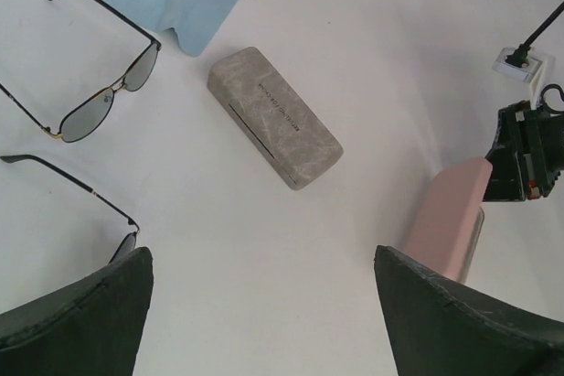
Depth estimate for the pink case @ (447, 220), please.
40.5 centimeters

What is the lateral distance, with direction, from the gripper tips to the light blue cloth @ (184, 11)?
9.5 centimeters left

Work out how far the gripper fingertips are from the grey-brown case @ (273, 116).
28.5 centimeters

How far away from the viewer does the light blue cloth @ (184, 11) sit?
46.3 centimeters

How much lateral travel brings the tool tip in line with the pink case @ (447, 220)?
18.7 centimeters right

